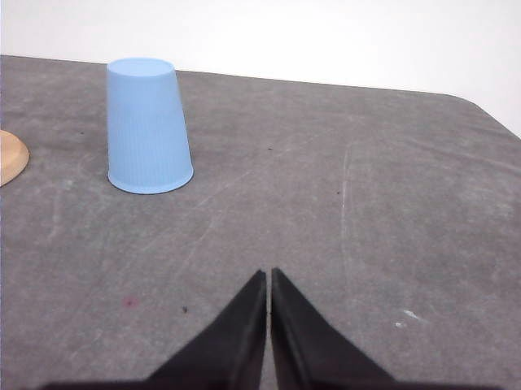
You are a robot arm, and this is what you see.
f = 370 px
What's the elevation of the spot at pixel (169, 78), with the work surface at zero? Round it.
approx. 10 cm
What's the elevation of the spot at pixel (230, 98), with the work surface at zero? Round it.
approx. 0 cm
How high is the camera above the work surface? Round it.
approx. 21 cm
